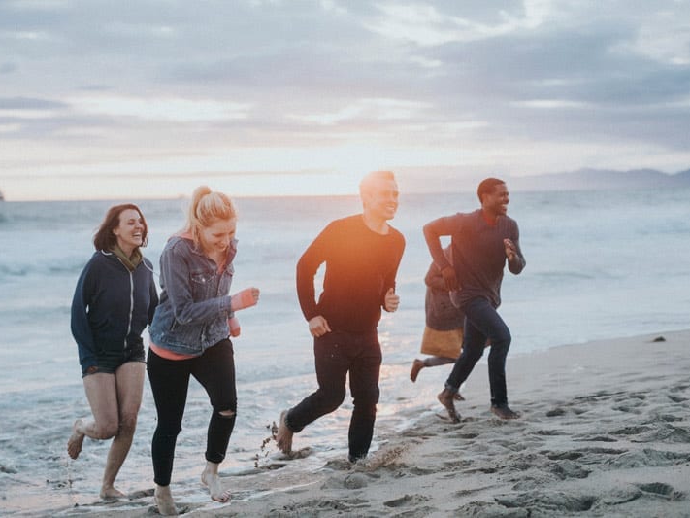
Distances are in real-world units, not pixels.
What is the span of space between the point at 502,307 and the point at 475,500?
11.8m

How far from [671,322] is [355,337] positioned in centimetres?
933

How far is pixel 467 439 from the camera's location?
20.1 ft

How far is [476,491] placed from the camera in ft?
14.5

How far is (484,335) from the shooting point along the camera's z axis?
6793 millimetres

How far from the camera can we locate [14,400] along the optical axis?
8.45m

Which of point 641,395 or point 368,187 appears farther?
point 641,395

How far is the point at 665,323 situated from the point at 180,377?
10269mm

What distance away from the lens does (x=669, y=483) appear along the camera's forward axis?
3930 mm

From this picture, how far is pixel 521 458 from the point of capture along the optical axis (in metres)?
5.02

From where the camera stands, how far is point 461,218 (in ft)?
22.1

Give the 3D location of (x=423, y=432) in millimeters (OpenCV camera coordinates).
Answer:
(641, 1416, 6640)

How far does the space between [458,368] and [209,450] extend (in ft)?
8.97

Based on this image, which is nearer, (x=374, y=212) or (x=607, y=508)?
(x=607, y=508)

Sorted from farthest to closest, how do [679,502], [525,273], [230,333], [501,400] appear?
[525,273] → [501,400] → [230,333] → [679,502]

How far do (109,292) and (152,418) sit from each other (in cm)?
280

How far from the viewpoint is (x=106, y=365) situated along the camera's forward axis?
5016mm

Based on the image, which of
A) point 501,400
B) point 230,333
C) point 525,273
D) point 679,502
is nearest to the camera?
point 679,502

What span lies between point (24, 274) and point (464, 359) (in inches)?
877

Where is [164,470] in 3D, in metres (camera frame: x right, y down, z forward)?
(-1.05, 1.23, 4.69)

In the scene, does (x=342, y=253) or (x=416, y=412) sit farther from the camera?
(x=416, y=412)

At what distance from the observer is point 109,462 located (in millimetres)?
5253

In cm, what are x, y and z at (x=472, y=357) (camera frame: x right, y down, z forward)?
(107, 83, 689)
